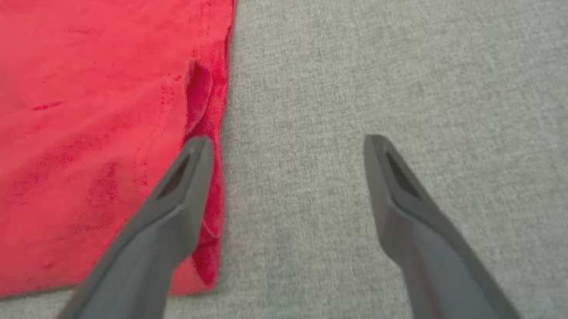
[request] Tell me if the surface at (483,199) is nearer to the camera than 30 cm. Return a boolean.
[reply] True
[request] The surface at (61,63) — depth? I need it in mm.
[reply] Roughly 193 mm
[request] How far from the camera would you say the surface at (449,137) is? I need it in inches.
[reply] Roughly 5.3 in
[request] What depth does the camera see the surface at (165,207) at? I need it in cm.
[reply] Roughly 7.9 cm
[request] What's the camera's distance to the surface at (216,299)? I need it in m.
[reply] Roughly 0.135 m
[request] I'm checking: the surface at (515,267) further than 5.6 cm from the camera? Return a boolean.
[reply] True
